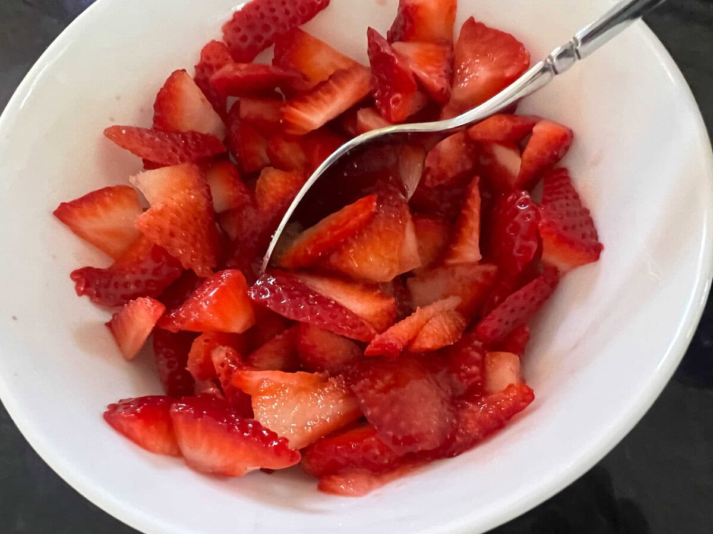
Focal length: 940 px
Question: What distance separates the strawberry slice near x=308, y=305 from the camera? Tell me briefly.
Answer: Roughly 21 cm.

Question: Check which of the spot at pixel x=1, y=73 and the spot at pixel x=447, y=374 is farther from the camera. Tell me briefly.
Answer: The spot at pixel x=1, y=73 sits farther back.

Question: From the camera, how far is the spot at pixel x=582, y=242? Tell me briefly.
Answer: It's 20 cm away.

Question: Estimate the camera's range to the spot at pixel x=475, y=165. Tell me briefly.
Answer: The spot at pixel x=475, y=165 sits about 22 cm away.

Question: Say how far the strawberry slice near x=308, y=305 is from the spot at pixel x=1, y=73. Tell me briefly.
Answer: I'd say 13 cm.

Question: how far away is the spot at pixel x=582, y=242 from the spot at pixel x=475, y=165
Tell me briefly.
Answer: The distance is about 3 cm.

